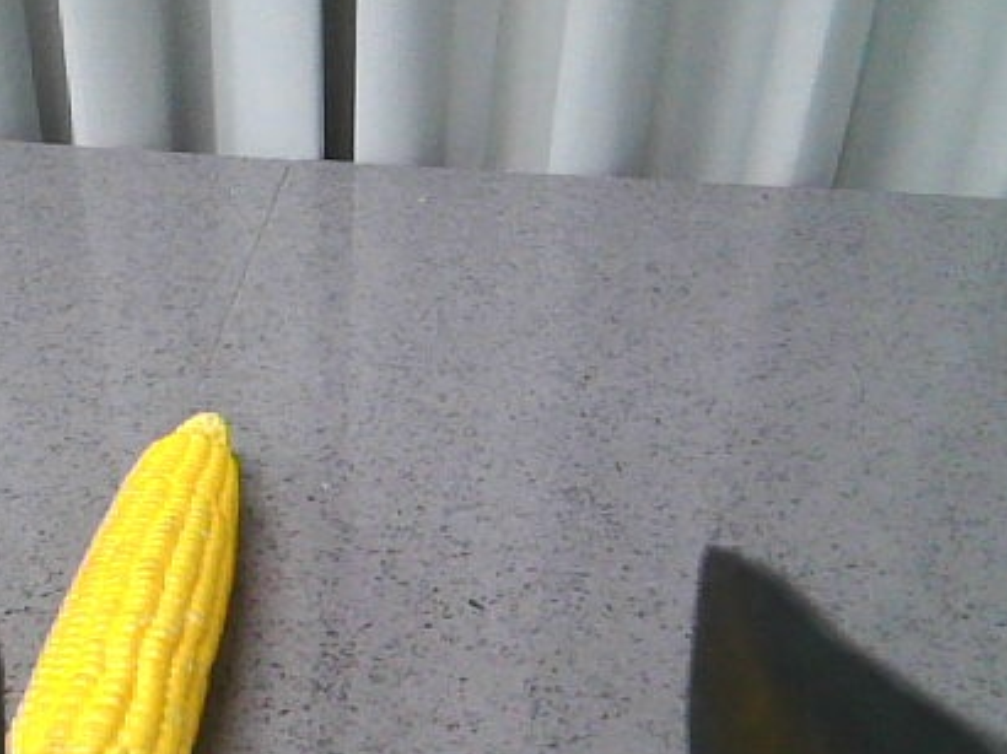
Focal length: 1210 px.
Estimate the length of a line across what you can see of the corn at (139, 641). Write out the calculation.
Physical size ≈ 4.5 cm
Opposite edges: (58, 610), (207, 667)
Size in the image = √((207 - 58)² + (667 - 610)²) = 160 px
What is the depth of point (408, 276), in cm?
60.1
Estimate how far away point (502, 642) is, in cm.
39.3
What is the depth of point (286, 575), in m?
0.42
